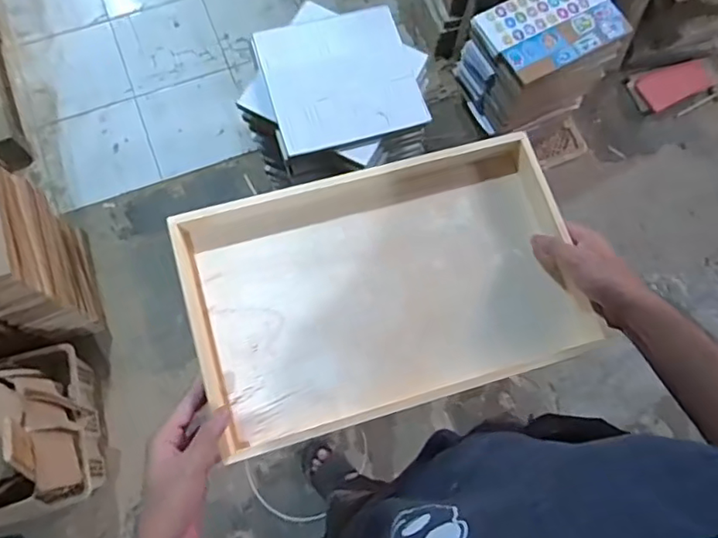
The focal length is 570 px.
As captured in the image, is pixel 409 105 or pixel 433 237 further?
pixel 409 105

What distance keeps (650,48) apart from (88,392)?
1.848 m

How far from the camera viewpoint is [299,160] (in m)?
1.176

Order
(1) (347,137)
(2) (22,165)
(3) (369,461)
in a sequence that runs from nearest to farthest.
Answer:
(1) (347,137) → (3) (369,461) → (2) (22,165)

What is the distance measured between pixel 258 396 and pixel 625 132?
1584 mm

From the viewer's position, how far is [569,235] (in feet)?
1.910

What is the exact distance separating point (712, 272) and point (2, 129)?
1.997m

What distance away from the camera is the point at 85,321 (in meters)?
1.317

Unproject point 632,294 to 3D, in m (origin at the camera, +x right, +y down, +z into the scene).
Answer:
(0.254, 0.024, 0.529)

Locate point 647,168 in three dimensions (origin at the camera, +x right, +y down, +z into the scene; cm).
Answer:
(86.5, -30.3, 171.1)

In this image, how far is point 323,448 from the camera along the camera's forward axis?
140.6 cm

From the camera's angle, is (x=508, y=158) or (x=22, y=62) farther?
(x=22, y=62)

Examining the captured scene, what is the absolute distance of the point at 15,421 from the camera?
1.057 metres

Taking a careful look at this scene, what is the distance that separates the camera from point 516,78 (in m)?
1.282

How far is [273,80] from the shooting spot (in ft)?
3.832

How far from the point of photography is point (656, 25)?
166.4 centimetres

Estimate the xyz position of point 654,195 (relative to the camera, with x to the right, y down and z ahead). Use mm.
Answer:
(880, -220, 1696)

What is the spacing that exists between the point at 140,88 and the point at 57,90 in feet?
0.774

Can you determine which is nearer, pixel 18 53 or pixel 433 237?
pixel 433 237

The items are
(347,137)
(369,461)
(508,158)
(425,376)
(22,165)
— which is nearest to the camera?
(425,376)

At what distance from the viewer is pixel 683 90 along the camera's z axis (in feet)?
5.766

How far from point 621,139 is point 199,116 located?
126.5cm

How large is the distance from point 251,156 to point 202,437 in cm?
122.4
